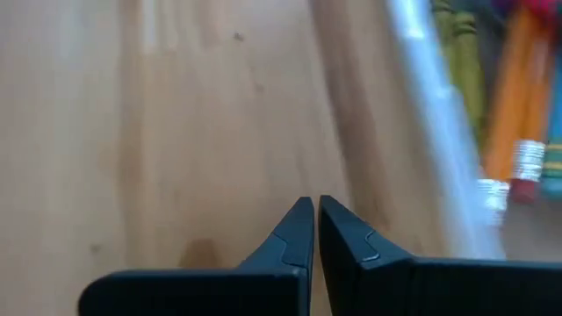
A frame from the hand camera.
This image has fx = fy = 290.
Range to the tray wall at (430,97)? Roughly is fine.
The depth is 12 cm.

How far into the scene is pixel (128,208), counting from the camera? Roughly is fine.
It's roughly 13 cm from the lens.

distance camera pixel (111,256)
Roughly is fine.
About 12 cm.

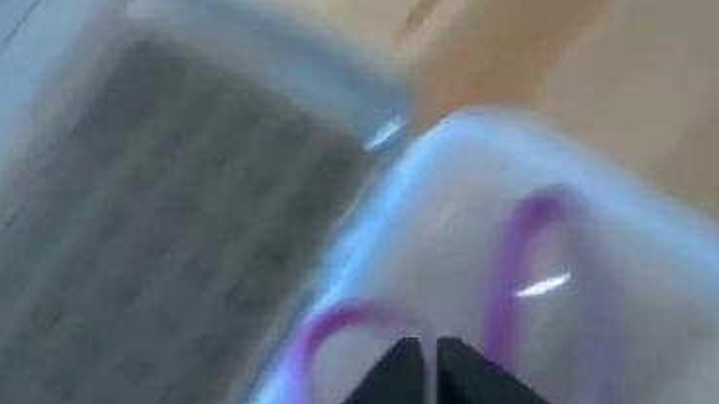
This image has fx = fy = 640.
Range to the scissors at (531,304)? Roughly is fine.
The depth is 18 cm.

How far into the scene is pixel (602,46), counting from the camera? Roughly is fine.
It's roughly 21 cm from the lens.

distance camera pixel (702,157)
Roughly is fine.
About 19 cm.

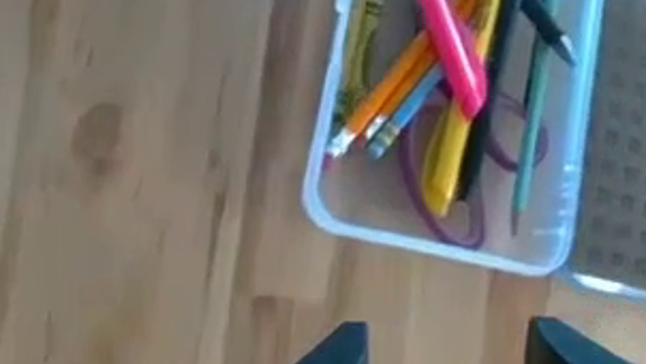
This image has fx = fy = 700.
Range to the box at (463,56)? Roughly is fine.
The depth is 33 cm.

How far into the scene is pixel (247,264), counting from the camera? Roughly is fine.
It's roughly 32 cm from the lens.

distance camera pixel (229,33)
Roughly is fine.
About 33 cm.

